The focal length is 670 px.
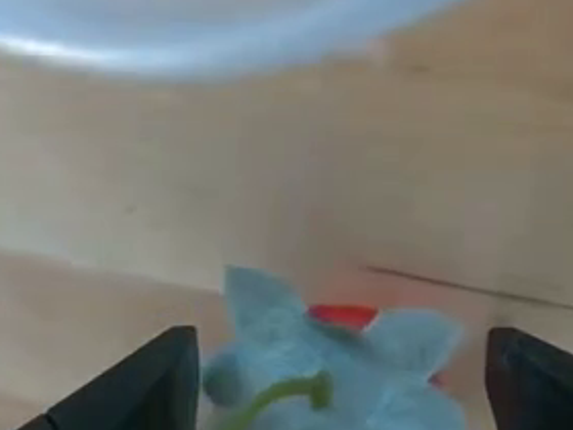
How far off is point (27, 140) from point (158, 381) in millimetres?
63

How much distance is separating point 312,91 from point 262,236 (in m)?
0.028

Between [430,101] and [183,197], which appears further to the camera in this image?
[183,197]

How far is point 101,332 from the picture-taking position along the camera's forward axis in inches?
5.53

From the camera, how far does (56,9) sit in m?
0.109

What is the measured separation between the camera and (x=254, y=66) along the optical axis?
102mm

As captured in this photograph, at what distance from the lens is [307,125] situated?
10.3cm

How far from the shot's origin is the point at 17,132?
12.4 cm

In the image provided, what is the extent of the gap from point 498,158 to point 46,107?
0.253 ft

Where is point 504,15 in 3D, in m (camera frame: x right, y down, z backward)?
(0.028, -0.026, -0.086)

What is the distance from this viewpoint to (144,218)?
0.402 feet

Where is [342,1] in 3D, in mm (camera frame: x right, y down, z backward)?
(8, -29, -93)

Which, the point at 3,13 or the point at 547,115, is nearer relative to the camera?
the point at 547,115

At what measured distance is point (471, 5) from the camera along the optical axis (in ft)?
0.287

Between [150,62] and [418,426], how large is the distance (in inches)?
2.71

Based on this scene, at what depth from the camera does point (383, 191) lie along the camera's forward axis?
10.3 cm

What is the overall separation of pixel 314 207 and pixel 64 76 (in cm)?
4.8

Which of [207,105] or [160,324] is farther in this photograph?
[160,324]

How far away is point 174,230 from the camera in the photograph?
12.1 centimetres

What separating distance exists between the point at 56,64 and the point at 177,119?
0.077ft

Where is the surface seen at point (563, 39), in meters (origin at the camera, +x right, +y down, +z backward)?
(0.035, -0.022, -0.085)
